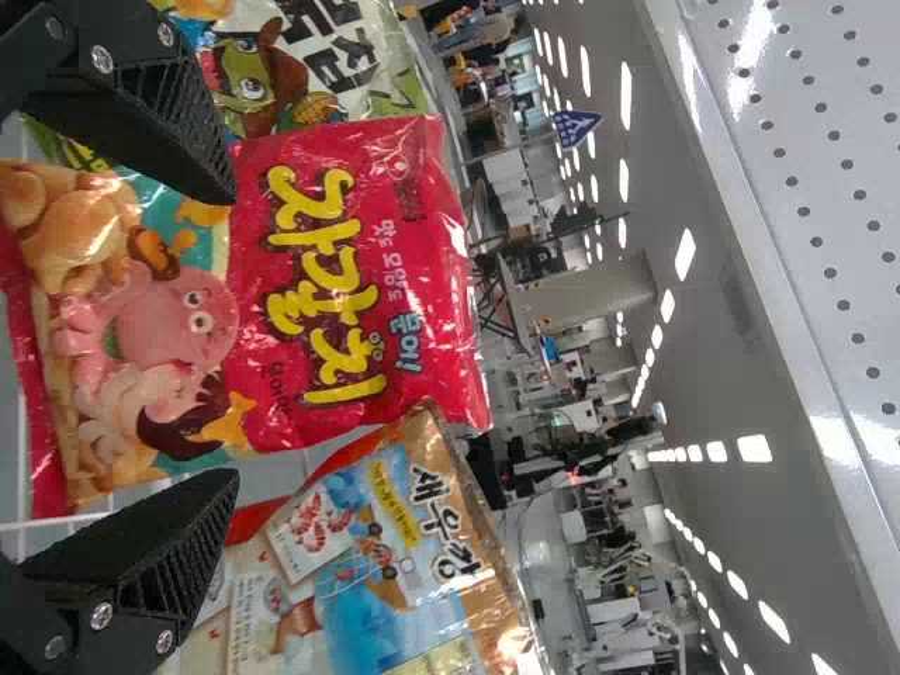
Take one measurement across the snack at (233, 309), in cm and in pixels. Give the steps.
Real span ≈ 22.0 cm
Edges: (15, 341), (467, 276)
Apparent span = √((467 - 15)² + (341 - 276)²) = 457 px
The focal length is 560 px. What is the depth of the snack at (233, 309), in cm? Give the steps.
Depth = focal length × real span / apparent span = 560 × 22.0 / 457 = 27.0 cm
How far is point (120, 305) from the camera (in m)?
0.255
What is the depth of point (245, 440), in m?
0.269
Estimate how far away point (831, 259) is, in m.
0.252
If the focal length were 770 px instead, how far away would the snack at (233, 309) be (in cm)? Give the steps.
Depth = focal length × real span / apparent span = 770 × 22.0 / 457 = 37.1 cm
